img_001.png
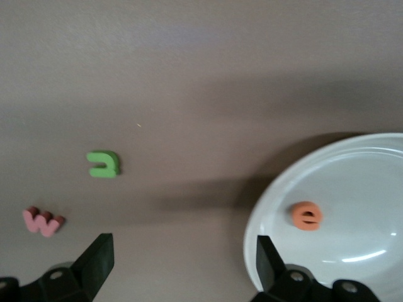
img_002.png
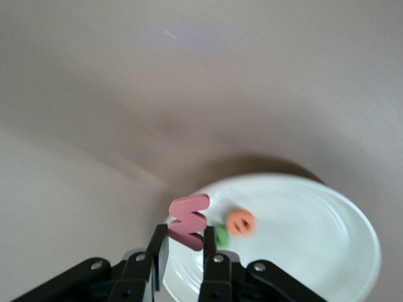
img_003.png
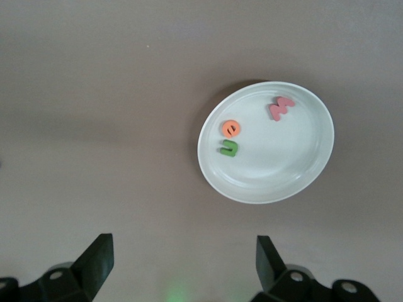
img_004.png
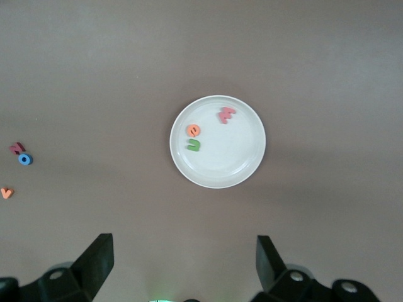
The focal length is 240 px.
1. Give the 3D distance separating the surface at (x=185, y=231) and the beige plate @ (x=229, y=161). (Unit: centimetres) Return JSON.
{"answer_cm": 20.5}
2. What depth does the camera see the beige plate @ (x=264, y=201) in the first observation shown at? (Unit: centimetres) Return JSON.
{"answer_cm": 19.5}
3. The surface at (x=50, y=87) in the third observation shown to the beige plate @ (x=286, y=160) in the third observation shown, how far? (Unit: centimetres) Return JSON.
{"answer_cm": 36.3}
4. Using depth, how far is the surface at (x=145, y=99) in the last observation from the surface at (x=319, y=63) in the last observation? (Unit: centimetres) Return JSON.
{"answer_cm": 35.9}
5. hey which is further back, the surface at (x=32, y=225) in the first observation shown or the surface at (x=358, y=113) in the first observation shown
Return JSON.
{"answer": "surface at (x=32, y=225) in the first observation shown"}
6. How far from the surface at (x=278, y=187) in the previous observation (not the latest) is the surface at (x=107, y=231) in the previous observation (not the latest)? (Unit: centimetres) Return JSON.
{"answer_cm": 32.2}
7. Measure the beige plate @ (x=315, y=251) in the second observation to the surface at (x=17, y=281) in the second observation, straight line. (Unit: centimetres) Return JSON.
{"answer_cm": 34.8}
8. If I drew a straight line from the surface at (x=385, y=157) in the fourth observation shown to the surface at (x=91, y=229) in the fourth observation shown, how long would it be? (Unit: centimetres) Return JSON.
{"answer_cm": 69.9}
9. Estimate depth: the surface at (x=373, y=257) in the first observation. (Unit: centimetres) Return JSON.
{"answer_cm": 22.9}
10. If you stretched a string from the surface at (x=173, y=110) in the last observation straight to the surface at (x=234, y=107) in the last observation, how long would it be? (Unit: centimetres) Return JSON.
{"answer_cm": 12.7}
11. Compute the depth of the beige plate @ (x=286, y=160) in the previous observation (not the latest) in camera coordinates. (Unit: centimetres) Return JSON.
{"answer_cm": 38.9}
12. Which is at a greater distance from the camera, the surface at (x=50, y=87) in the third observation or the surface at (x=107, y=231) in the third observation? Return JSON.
{"answer": "surface at (x=107, y=231) in the third observation"}
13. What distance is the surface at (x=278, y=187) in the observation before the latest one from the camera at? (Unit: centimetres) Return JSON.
{"answer_cm": 40.4}
